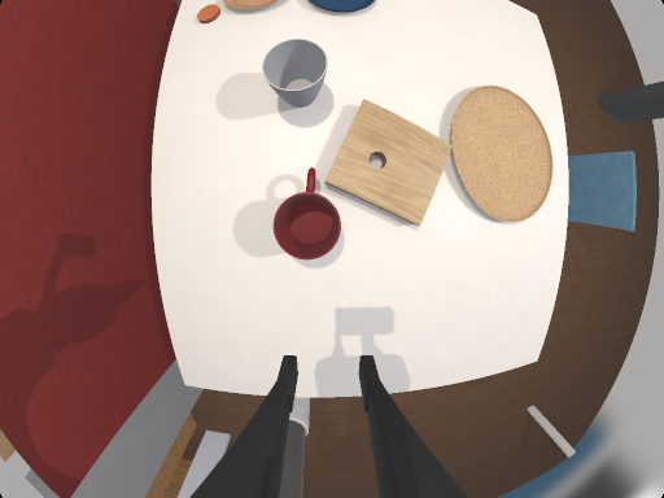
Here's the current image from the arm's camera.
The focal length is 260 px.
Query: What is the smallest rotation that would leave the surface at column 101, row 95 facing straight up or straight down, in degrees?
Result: 90
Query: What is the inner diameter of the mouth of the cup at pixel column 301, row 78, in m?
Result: 0.081
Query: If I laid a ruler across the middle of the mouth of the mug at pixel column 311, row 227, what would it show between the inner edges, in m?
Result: 0.083
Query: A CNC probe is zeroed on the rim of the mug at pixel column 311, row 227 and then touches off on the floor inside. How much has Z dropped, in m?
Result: 0.079
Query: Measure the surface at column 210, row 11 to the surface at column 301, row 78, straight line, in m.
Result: 0.269
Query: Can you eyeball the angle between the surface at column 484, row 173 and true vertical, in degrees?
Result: 90
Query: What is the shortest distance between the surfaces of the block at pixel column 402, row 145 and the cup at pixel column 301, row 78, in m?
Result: 0.065
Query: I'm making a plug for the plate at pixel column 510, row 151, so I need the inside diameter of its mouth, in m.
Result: 0.262
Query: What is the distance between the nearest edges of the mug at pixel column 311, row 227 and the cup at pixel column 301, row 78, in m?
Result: 0.100
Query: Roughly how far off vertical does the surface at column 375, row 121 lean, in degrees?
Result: 90
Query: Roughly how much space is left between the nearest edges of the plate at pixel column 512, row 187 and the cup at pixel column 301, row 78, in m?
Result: 0.222
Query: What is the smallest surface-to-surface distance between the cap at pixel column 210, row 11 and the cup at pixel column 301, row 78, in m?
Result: 0.233
